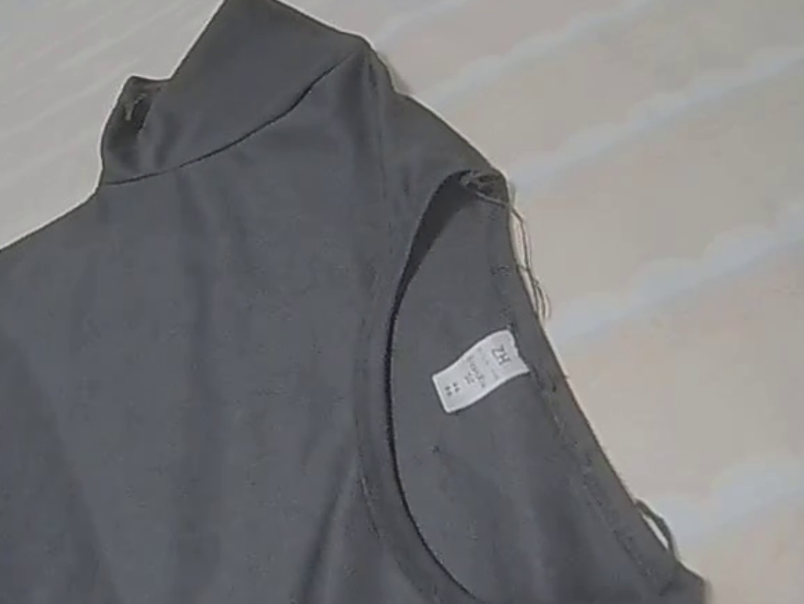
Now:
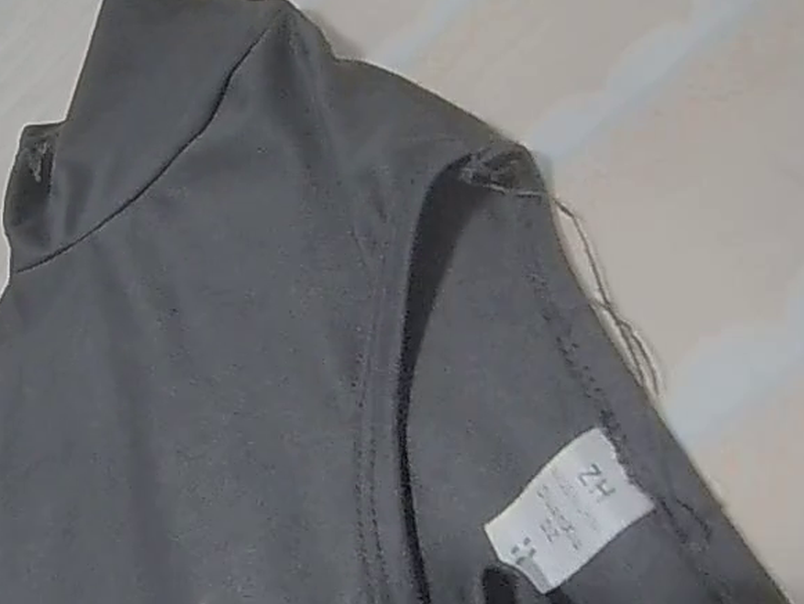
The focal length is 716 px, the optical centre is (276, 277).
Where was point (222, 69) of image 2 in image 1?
[308, 76]
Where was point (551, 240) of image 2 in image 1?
[505, 230]
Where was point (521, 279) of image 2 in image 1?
[481, 247]
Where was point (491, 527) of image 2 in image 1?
[436, 378]
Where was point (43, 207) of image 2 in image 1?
[134, 140]
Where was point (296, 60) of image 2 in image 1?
[365, 83]
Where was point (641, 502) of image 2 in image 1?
[524, 368]
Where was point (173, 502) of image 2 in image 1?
[225, 349]
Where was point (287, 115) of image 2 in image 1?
[351, 120]
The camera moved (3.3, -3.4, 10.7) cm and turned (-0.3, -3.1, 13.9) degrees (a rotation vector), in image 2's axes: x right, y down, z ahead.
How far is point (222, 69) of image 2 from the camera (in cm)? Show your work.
Same point in image 1: (308, 76)
Lens distortion: small
With the camera's turn undone = (308, 76) rotated by (0.3, 3.1, -13.9) degrees = (297, 65)
Parallax in x = 297 - 222 = 75 px
Pixels from centre = 297 - 276 = 21 px
Depth = (focal length * move right - pixels from centre * move ahead) / parallax = (716 * 3.3 - 21 * 10.7) / 75 = (2362.8 - 224.7) / 75 = 2138.1 / 75 = 28.5 cm
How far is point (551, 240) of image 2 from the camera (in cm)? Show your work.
Same point in image 1: (505, 230)
Lens distortion: too large to triangulate
Depth by eye ≈ 15.9 cm
